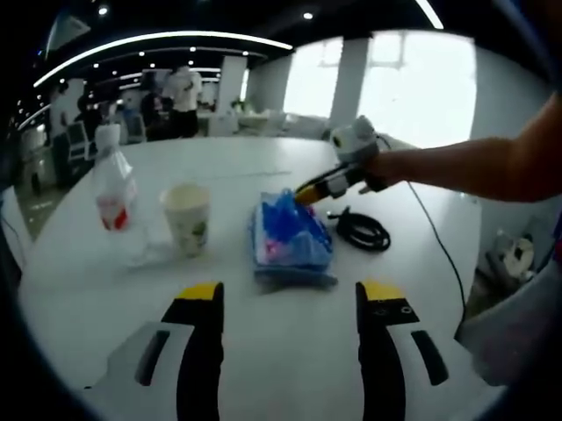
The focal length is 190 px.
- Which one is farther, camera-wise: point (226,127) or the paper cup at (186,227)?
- Point (226,127).
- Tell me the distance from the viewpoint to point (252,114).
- About 3.10 metres.
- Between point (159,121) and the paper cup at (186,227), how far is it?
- About 2.55 metres.
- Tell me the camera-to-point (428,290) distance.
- About 0.21 metres.
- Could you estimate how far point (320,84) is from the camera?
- About 3.14 metres.
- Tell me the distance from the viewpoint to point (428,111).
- About 1.59 metres.
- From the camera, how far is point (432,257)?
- About 0.29 metres.
